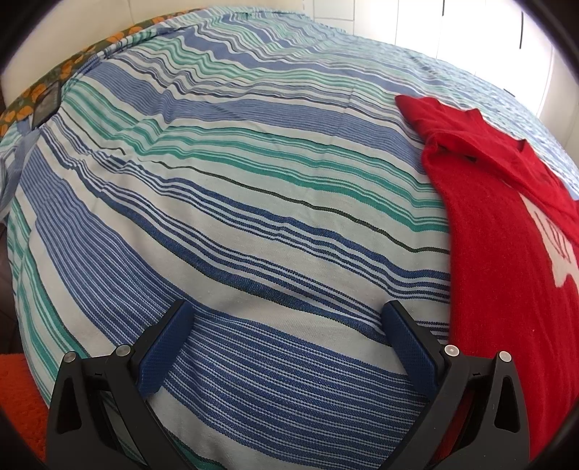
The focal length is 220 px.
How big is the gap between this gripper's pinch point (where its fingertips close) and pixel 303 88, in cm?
25.8

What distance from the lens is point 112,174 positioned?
156 mm

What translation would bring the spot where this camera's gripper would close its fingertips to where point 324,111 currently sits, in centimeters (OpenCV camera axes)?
(3.9, -16.7, 7.3)

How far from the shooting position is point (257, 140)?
0.18m

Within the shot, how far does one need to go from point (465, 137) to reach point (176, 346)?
1.005 ft

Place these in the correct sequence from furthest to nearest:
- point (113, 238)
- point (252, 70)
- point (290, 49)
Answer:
point (290, 49) > point (252, 70) > point (113, 238)

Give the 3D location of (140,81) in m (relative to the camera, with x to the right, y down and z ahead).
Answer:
(-0.249, -0.261, 0.240)

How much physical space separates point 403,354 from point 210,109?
11.36 inches

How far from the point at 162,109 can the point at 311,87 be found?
0.678ft

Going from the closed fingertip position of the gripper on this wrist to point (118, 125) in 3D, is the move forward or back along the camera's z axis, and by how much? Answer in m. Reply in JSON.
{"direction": "forward", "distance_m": 0.083}

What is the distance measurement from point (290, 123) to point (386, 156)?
3.58 inches

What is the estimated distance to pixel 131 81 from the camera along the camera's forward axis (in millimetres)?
233

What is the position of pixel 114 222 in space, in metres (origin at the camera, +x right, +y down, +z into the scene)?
(-0.120, -0.009, 0.119)

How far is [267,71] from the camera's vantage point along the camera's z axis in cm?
30.0

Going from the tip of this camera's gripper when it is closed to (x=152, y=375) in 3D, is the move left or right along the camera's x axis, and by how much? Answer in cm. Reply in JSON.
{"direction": "left", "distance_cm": 5.0}

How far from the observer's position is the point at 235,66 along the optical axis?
1.011ft

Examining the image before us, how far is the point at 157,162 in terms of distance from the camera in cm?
16.6

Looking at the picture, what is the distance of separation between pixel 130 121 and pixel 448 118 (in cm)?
43.5

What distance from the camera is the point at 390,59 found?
44.7 centimetres

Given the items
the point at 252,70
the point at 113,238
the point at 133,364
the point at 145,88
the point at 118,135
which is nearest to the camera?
the point at 133,364

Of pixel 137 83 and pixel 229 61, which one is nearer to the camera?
pixel 137 83

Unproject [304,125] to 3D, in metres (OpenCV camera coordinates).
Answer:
(0.015, -0.101, 0.183)

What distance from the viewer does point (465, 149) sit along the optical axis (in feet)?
0.52

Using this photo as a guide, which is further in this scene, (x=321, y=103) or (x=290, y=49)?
(x=290, y=49)

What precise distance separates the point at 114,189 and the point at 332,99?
250mm

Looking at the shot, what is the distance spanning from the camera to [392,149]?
17.0 centimetres

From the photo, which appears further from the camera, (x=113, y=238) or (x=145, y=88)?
(x=145, y=88)
